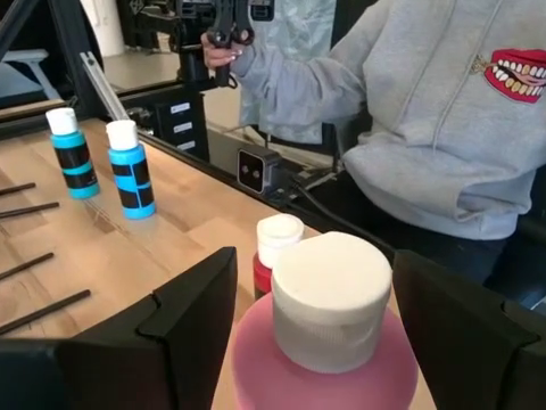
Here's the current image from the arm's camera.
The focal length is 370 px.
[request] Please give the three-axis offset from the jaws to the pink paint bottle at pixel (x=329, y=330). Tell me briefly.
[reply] Go 0.0 centimeters to the right, 0.1 centimeters down and 2.6 centimeters back.
